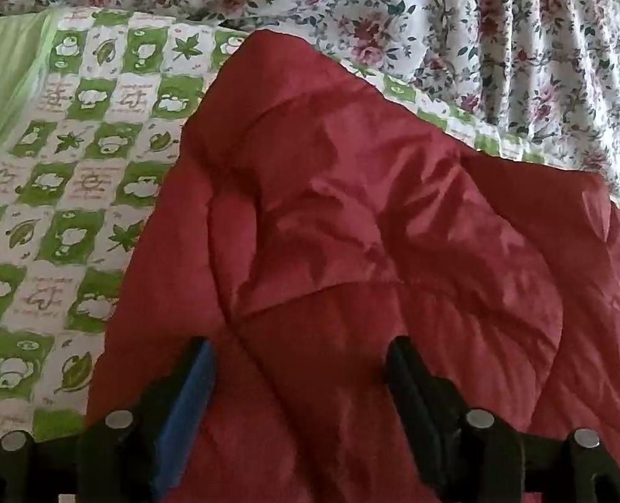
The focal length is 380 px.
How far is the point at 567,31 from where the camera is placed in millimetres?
295

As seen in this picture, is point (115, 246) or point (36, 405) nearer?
point (36, 405)

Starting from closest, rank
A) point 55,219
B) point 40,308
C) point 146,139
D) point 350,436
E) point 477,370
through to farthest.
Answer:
point 350,436 < point 477,370 < point 40,308 < point 55,219 < point 146,139

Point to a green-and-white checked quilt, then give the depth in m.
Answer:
[28,213], 0.213 m

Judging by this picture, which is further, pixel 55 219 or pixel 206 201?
pixel 55 219

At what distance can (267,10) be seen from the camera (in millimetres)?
288

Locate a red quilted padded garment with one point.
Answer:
(368, 275)

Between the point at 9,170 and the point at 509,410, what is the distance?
13.83 inches

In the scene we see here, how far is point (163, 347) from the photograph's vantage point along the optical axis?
118 millimetres

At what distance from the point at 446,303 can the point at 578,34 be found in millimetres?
390

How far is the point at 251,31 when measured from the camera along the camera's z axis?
0.306 metres

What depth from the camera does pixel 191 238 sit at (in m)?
0.146

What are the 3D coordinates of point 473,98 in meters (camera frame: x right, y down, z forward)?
(0.183, -0.169, 0.371)

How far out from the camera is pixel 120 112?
0.285m

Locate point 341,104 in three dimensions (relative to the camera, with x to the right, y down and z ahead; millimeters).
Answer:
(16, -72, 176)

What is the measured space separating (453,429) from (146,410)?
69 mm

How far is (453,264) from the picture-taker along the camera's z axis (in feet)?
0.525

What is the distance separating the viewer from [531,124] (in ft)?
1.298

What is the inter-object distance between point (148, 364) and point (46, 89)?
1.006 feet
